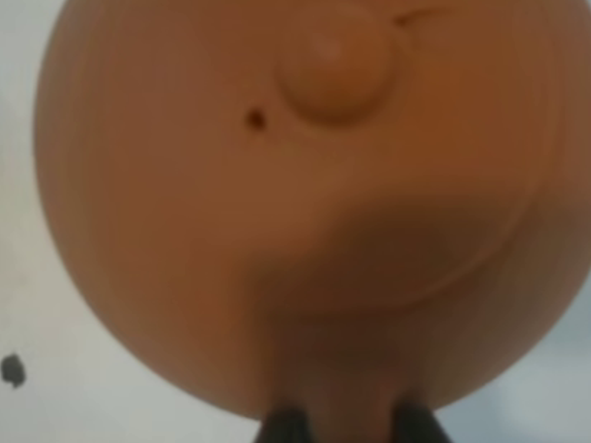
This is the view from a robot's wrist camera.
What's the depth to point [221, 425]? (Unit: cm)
25.7 centimetres
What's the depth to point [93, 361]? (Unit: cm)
25.2 centimetres
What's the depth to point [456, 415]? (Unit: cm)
28.4 centimetres
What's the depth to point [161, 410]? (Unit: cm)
25.3 centimetres
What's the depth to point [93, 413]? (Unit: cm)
24.7 centimetres
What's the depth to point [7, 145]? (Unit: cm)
26.7 centimetres
